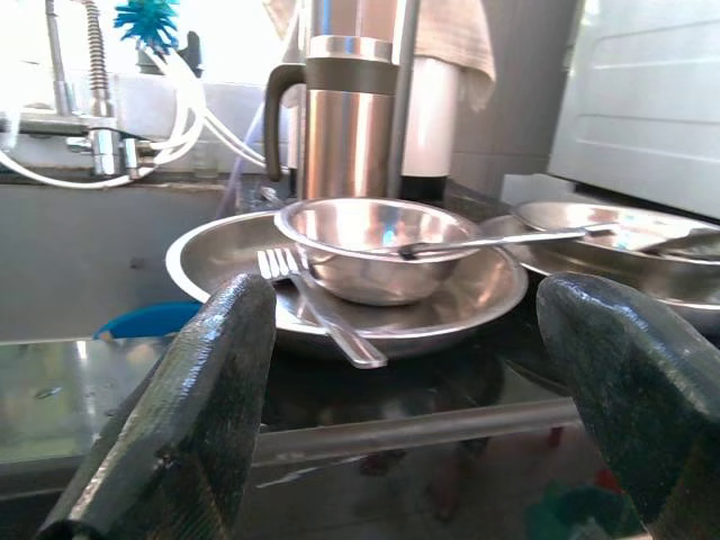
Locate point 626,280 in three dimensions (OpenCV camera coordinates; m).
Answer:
(0.153, 0.011, 0.257)

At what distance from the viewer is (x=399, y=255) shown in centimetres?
22.7

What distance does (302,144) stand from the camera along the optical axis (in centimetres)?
41.0

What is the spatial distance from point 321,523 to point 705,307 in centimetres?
21.2

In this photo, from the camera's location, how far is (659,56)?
44.7cm

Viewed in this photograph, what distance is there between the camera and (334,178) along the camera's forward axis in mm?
377

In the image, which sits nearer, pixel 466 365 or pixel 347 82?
pixel 466 365

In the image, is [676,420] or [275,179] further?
[275,179]

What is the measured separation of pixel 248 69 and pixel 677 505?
25.86 inches

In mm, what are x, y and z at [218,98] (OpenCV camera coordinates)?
(-183, -215, 596)

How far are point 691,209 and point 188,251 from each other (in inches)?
17.19

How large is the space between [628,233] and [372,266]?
213 mm

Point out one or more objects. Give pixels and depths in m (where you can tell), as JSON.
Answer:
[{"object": "smaller steel bowl", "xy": [378, 259], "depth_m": 0.226}, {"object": "fork", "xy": [314, 311]}, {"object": "spoon", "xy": [506, 237]}, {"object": "wide steel plate", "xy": [224, 270], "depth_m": 0.273}]

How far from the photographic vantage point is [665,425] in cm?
6.3

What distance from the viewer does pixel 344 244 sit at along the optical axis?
294 mm

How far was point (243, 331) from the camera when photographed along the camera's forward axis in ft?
0.245

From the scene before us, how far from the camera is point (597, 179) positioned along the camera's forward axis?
521 millimetres

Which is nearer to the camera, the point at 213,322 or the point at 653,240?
the point at 213,322
